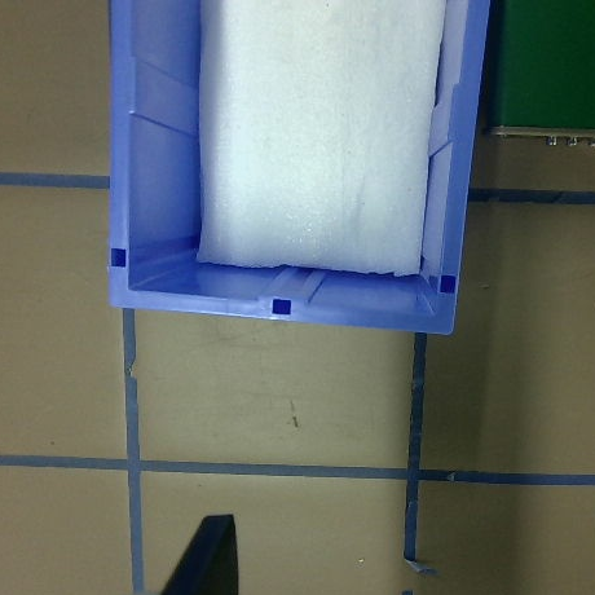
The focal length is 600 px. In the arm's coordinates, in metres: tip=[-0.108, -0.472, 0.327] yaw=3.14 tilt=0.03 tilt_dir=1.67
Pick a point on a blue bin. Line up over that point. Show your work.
Blue bin: pixel (155, 274)
Where the gripper would land: (384, 324)
Error right in the picture ≈ -0.147 m
Error up in the picture ≈ 0.054 m
Picture right, in the arm's axes = (cos(yaw), sin(yaw)) = (cos(3.14), sin(3.14)) = (-1.000, 0.002)
Picture up, in the arm's axes = (-sin(yaw), cos(yaw)) = (-0.002, -1.000)
Move = error right · picture right + error up · picture up = -0.147 · (-1.000, 0.002) + 0.054 · (-0.002, -1.000) = (0.147, -0.054) m
Goal = tip + move = (-0.108, -0.472) + (0.147, -0.054) = (0.039, -0.526) m
Distance to move = √(0.147² + (-0.054)²) = 0.157 m
Lined up to begin with (within 0.02 m)? 0.157 ≥ 0.02, so no
